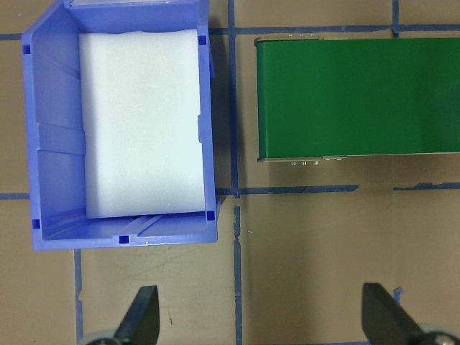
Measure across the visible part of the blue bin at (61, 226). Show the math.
True size ~ 20.2 cm
Edge pixels: (27, 126), (211, 118)
Apparent size = sqrt((211 - 27)**2 + (126 - 118)**2) = 184 px
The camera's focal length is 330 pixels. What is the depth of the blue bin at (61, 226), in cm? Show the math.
Distance from the camera = focal length * true size / apparent size = 330 * 20.2 / 184 = 36.2 cm
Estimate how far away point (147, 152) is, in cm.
45.5
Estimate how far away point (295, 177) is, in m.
0.493
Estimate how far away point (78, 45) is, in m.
0.455
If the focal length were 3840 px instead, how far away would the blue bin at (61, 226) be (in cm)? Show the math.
Distance from the camera = focal length * true size / apparent size = 3840 * 20.2 / 184 = 421.6 cm
